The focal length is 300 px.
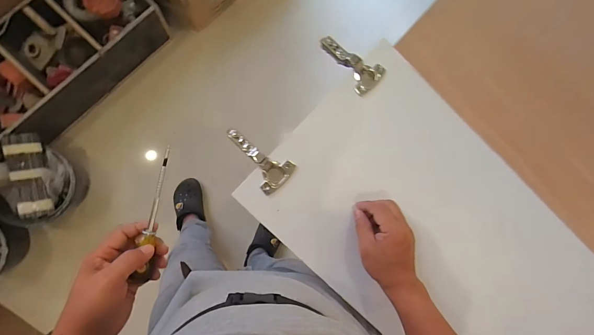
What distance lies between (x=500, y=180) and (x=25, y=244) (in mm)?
1468

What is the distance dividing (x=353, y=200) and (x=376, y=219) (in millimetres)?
58

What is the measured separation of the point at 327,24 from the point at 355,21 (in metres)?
0.122

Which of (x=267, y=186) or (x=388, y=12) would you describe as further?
(x=388, y=12)

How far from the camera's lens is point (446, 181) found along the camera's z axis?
54.1 centimetres

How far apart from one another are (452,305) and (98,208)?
4.011 feet

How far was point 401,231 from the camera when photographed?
409 mm

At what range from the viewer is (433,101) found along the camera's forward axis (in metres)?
0.515

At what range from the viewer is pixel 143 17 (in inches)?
40.21

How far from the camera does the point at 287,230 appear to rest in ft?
1.493

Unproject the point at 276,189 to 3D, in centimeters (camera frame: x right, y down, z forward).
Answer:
(-3.0, 3.3, 45.3)

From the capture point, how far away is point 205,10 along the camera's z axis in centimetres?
113.0

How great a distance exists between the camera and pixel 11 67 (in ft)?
3.088

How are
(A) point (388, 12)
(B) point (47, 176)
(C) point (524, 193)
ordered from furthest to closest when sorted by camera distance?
1. (A) point (388, 12)
2. (B) point (47, 176)
3. (C) point (524, 193)

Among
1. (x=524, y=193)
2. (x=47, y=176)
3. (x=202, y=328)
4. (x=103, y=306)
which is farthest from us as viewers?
(x=47, y=176)

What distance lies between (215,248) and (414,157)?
0.923m

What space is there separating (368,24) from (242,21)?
53.6cm

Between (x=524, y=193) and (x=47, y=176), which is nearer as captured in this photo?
(x=524, y=193)

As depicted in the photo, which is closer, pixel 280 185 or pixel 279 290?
pixel 279 290

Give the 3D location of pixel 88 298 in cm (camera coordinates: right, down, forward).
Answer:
(-21.5, 13.4, 30.8)

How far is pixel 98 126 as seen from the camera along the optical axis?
1114 mm

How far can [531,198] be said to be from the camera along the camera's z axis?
52.3 centimetres

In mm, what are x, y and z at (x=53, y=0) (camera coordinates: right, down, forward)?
(-789, -540, 969)
